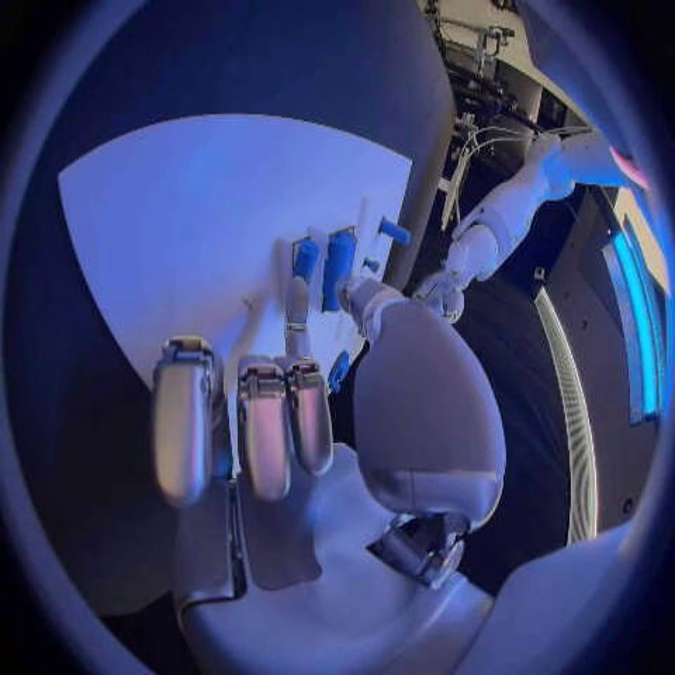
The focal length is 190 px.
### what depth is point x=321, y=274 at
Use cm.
I'd estimate 17.1 centimeters.

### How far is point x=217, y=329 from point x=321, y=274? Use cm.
That's roughly 9.8 centimeters.

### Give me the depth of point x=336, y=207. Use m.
About 0.164 meters.

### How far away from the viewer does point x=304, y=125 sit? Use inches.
It's about 3.8 inches away.

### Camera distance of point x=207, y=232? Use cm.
Depth: 8.3 centimeters.

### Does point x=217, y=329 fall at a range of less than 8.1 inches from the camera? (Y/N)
Y

